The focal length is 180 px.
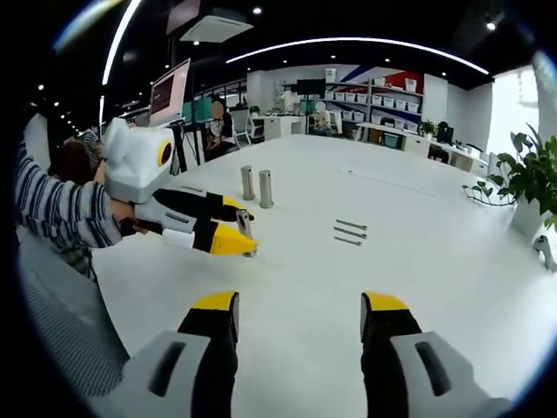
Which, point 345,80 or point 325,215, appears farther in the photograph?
point 345,80

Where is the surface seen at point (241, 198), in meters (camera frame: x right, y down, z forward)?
(-0.096, -0.029, 0.357)

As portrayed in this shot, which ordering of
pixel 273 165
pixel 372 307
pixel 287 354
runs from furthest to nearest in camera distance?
pixel 273 165
pixel 287 354
pixel 372 307

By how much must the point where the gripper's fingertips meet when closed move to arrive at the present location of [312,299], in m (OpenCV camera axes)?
(0.019, 0.026, 0.046)

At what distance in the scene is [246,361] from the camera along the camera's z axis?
11.3 centimetres

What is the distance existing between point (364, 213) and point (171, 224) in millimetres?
291

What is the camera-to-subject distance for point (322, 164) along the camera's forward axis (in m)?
0.551

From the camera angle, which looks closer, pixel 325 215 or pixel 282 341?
pixel 282 341

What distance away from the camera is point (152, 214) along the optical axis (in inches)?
5.22

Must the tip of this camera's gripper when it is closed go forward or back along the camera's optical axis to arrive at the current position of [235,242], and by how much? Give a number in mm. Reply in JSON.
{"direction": "forward", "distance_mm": 50}

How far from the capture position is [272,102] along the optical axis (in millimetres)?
5095

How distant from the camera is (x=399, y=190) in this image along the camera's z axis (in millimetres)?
402

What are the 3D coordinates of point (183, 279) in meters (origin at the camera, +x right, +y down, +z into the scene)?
(-0.128, 0.080, 0.184)

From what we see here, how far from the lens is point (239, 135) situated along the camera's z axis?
2389mm

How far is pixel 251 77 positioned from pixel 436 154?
560.9 centimetres

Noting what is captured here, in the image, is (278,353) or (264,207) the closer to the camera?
(278,353)

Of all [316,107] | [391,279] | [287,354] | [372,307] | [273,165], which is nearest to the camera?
[372,307]

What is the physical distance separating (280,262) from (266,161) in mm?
424

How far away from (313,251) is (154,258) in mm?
228

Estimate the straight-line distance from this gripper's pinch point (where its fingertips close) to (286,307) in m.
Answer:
0.049

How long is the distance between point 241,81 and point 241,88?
0.257m

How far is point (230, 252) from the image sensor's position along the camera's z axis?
174mm

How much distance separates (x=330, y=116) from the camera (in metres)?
4.103

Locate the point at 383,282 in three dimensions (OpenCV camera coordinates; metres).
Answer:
(0.108, 0.081, 0.182)

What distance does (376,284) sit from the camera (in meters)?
0.182

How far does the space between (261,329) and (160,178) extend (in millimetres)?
179

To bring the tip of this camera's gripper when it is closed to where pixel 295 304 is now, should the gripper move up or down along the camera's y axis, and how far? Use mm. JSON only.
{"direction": "down", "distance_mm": 29}
